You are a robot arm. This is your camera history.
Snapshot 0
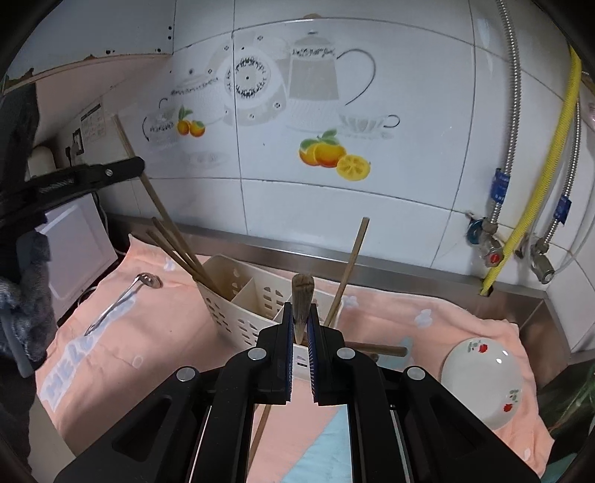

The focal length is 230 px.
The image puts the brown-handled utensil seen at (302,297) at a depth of 0.130 m.
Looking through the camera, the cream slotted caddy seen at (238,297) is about 0.304 m away.
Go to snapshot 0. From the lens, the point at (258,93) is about 0.261 m away.
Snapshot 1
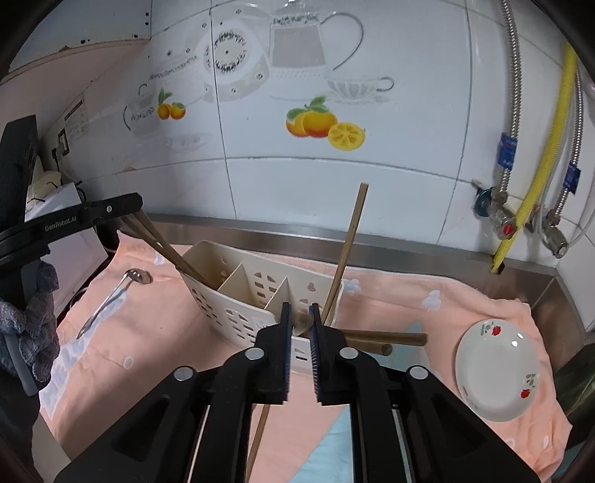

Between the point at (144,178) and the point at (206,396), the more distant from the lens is the point at (144,178).
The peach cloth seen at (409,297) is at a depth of 0.337 m.
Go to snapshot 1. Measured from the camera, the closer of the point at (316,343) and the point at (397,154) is the point at (316,343).
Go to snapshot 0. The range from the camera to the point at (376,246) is 0.352 m.
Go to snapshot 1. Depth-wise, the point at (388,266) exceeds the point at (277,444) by 0.120 m.
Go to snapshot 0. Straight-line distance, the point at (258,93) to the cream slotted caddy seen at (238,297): 0.289 m.
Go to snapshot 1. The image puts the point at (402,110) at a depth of 0.210 m.
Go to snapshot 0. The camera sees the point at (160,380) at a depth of 0.286 m.
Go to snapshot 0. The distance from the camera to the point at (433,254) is 0.326 m.
